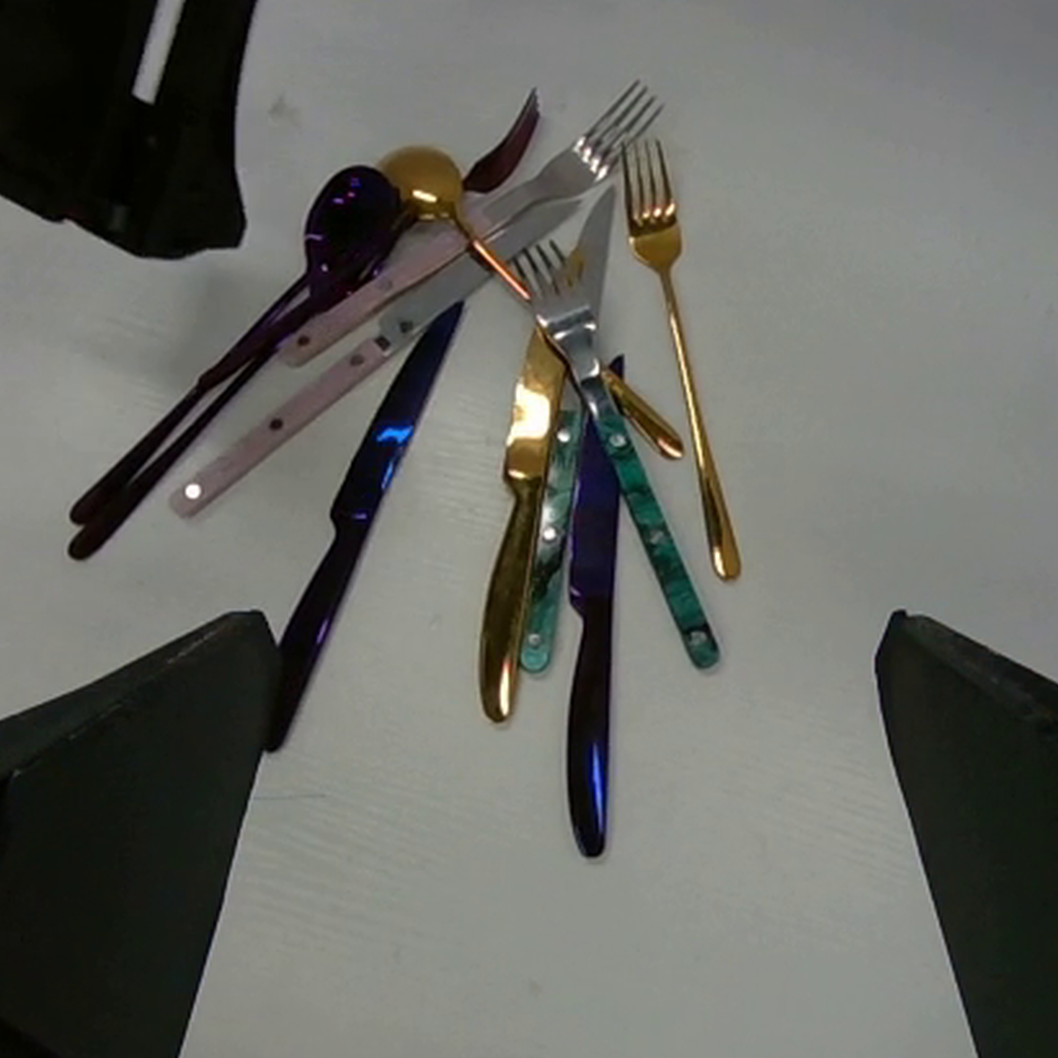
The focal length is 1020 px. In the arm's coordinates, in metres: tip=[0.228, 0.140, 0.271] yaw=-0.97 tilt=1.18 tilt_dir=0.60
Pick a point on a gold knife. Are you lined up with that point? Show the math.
Gold knife: pixel (519, 525)
Going straight down, the gripper lands at: (587, 760)
Gap right in the image ≈ -0.028 m
Gap up in the image ≈ 0.098 m
Image right, in the arm's axes = (cos(yaw), sin(yaw)) = (cos(-0.97), sin(-0.97)) = (0.565, -0.825)
Image up, in the arm's axes = (-sin(yaw), cos(yaw)) = (0.825, 0.565)
Move = gap right · image right + gap up · image up = -0.028 · (0.565, -0.825) + 0.098 · (0.825, 0.565) = (0.065, 0.078) m
New position = tip + move = (0.228, 0.140) + (0.065, 0.078) = (0.293, 0.218) m
Distance to move = √(0.065² + 0.078²) = 0.102 m
Lined up (within 0.02 m)? 0.102 ≥ 0.02, so no
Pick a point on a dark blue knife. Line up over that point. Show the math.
Dark blue knife: pixel (362, 501)
Going straight down, the gripper lands at: (587, 760)
Gap right in the image ≈ -0.096 m
Gap up in the image ≈ 0.109 m
Image right, in the arm's axes = (cos(yaw), sin(yaw)) = (cos(-0.97), sin(-0.97)) = (0.565, -0.825)
Image up, in the arm's axes = (-sin(yaw), cos(yaw)) = (0.825, 0.565)
Move = gap right · image right + gap up · image up = -0.096 · (0.565, -0.825) + 0.109 · (0.825, 0.565) = (0.036, 0.141) m
New position = tip + move = (0.228, 0.140) + (0.036, 0.141) = (0.264, 0.281) m
Distance to move = √(0.036² + 0.141²) = 0.146 m
Lined up before moving (within 0.02 m)? 0.146 ≥ 0.02, so no
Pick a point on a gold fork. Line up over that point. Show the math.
Gold fork: pixel (690, 393)
Going straight down, the gripper lands at: (587, 760)
Gap right in the image ≈ 0.047 m
Gap up in the image ≈ 0.158 m
Image right, in the arm's axes = (cos(yaw), sin(yaw)) = (cos(-0.97), sin(-0.97)) = (0.565, -0.825)
Image up, in the arm's axes = (-sin(yaw), cos(yaw)) = (0.825, 0.565)
Move = gap right · image right + gap up · image up = 0.047 · (0.565, -0.825) + 0.158 · (0.825, 0.565) = (0.157, 0.050) m
New position = tip + move = (0.228, 0.140) + (0.157, 0.050) = (0.385, 0.190) m
Distance to move = √(0.157² + 0.050²) = 0.165 m
Lined up before moving (within 0.02 m)? 0.165 ≥ 0.02, so no
